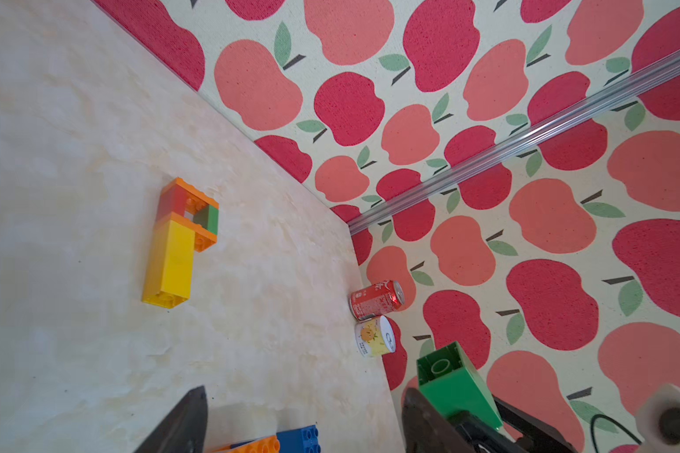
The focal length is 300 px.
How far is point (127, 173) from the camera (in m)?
0.331
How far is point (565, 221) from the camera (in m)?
0.686
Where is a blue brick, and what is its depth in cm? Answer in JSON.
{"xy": [299, 445], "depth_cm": 34.0}
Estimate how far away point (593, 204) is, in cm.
66.9
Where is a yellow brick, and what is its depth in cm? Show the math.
Pixel: (169, 262)
Edge pixels: (148, 261), (192, 267)
Span in the image = √((192 - 148)² + (267 - 261)²) = 44 px
True span ≈ 4.3 cm
Distance = focal length · true span / span in the image = 300 · 4.3 / 44 = 29.3 cm
